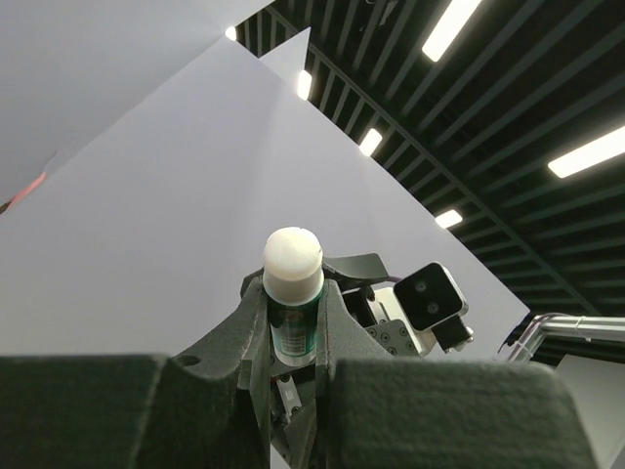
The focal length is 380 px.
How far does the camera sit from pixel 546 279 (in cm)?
269.2

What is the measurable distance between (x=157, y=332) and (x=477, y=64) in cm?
181.3

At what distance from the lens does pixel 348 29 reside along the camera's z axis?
92.04 inches

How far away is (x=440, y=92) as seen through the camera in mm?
2204

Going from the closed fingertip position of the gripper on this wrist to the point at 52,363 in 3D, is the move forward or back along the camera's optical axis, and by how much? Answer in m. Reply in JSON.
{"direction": "back", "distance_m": 0.116}

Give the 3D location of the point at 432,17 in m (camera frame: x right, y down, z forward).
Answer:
(0.574, -1.095, 1.871)

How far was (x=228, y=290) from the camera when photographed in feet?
2.68

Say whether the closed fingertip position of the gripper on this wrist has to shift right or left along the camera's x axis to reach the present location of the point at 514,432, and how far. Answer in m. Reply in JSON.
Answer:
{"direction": "right", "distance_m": 0.022}

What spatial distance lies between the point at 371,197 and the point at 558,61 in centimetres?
134.4

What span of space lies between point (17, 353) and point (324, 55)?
7.791 feet

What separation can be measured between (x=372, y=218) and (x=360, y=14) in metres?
1.87

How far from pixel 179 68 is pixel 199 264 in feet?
1.50

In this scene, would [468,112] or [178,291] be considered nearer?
[178,291]

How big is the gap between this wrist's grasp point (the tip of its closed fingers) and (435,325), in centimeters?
16.1

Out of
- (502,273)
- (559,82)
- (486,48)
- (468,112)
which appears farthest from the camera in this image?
(502,273)

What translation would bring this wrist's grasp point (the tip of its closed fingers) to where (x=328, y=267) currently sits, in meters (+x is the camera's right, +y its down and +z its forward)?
(0.014, -0.003, 0.074)

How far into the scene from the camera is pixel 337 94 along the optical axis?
282.3cm

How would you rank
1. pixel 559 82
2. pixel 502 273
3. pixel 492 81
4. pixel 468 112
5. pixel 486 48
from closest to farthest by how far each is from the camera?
pixel 559 82 < pixel 486 48 < pixel 492 81 < pixel 468 112 < pixel 502 273

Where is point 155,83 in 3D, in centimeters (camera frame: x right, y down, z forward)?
(-36.3, -35.3, 86.2)

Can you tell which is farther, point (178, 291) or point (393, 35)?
point (393, 35)

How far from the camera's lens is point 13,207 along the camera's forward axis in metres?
0.81

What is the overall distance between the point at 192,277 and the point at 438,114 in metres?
2.00

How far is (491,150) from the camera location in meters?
2.24

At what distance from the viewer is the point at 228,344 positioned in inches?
3.32

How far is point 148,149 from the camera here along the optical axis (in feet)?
2.79

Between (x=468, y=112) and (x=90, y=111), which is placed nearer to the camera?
(x=90, y=111)

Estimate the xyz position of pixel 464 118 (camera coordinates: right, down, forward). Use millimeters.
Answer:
(835, -677, 2142)
